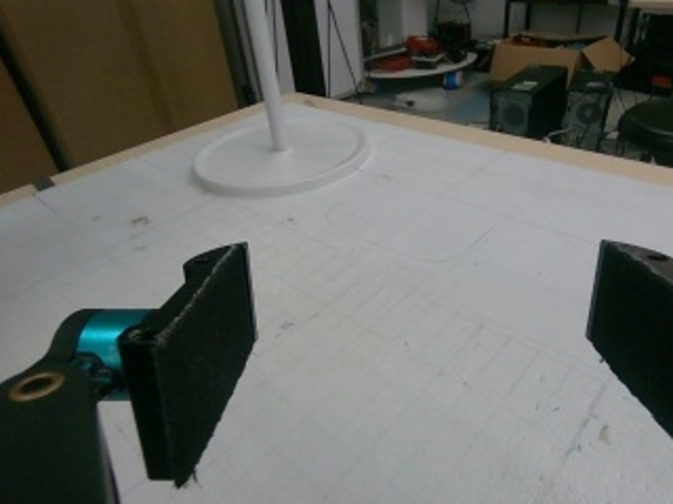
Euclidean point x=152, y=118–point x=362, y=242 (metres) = 1.691
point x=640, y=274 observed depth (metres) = 0.081
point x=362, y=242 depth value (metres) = 0.392
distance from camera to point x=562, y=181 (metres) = 0.437
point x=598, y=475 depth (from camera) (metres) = 0.205
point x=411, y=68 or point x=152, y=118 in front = point x=152, y=118
